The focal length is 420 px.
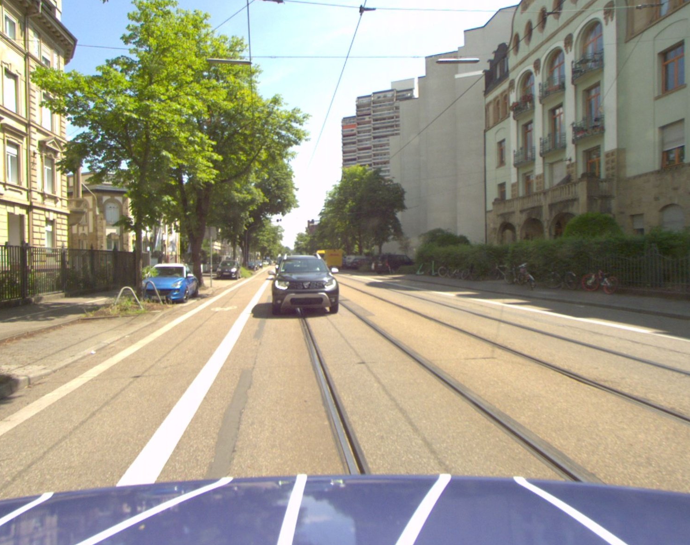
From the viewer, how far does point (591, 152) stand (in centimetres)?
2583

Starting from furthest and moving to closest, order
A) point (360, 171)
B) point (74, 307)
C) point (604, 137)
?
1. point (360, 171)
2. point (604, 137)
3. point (74, 307)

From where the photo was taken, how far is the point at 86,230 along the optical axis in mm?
36739

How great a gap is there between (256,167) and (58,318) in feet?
39.2

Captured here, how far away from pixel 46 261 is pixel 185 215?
7.72 m

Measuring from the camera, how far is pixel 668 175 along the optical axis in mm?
20830

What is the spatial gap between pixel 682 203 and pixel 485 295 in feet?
32.6

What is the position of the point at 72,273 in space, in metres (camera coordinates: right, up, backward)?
(-11.18, -0.03, -16.17)

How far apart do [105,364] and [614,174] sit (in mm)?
24883

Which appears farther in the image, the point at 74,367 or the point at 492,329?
the point at 492,329

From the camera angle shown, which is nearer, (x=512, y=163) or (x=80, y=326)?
(x=80, y=326)

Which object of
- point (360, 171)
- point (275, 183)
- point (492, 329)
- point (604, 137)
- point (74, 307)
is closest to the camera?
point (492, 329)

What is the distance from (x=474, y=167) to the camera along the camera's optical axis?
43664 millimetres

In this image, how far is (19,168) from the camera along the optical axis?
21.4 m

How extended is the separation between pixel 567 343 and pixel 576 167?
2116cm

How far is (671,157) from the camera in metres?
21.7

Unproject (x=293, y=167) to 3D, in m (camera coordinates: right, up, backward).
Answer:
(-6.06, 11.73, -46.65)

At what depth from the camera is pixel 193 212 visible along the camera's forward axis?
2178 cm

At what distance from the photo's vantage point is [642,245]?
17.5 metres

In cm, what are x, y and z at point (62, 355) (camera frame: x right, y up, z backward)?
(-520, -152, -725)

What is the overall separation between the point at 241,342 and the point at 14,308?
29.8 ft

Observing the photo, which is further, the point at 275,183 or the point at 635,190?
the point at 275,183

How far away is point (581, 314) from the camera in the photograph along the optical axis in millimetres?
12498
